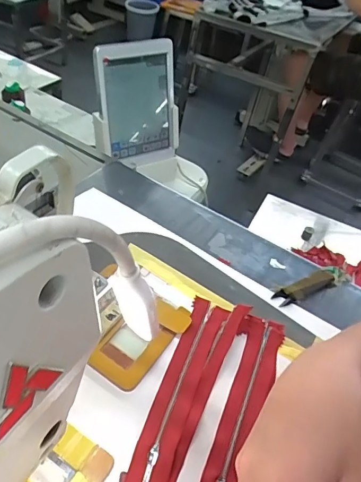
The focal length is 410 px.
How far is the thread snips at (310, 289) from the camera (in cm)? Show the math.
Opposite edges: (271, 298), (341, 269)
Actual span ~ 9.0 cm
Span in pixels = sqrt((341 - 271)**2 + (298 - 269)**2) = 76 px
Distance from the camera = focal length * actual span / span in pixels = 410 * 9.0 / 76 = 48.6 cm
